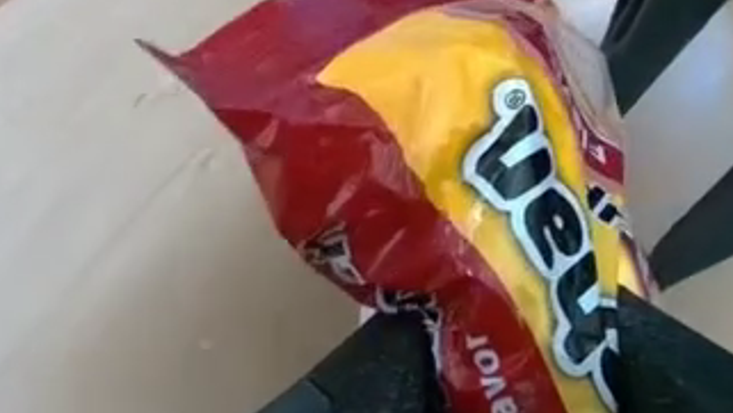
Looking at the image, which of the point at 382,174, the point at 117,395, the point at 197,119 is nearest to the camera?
the point at 382,174

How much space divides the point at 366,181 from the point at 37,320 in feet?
0.25

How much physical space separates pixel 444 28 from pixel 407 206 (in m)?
0.03

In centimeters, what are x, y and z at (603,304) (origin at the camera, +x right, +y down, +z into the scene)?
(3.0, 1.2, 8.9)

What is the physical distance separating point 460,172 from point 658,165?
0.17m

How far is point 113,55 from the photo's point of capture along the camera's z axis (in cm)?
15.7

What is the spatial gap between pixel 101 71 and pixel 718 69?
0.23 metres

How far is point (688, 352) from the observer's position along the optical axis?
0.258 ft

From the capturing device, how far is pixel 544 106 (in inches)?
3.66

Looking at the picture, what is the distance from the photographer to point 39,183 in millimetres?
139

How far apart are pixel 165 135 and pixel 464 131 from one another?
3.42 inches

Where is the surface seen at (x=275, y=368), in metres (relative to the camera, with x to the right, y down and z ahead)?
(-0.017, 0.031, 0.144)

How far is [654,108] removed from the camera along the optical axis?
242mm

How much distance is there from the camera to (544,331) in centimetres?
8.3

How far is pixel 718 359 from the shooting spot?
0.251 ft

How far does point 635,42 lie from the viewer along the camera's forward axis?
16.0 cm

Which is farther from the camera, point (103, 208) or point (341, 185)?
point (103, 208)

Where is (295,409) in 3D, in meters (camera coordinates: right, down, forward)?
(-0.006, 0.019, 0.069)

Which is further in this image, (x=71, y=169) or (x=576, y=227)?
(x=71, y=169)

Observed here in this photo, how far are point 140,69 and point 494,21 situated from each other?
8.8 centimetres

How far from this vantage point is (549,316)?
8.4cm

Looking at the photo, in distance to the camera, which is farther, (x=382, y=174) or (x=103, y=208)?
(x=103, y=208)

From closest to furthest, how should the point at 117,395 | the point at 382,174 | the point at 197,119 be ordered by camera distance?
the point at 382,174
the point at 117,395
the point at 197,119
